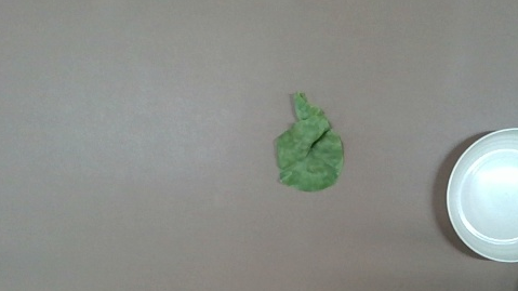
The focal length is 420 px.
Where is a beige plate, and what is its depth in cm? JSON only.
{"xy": [512, 197], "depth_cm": 63.1}
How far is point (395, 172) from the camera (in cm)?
63.4
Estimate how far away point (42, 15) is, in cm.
61.2
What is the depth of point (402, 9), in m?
0.615
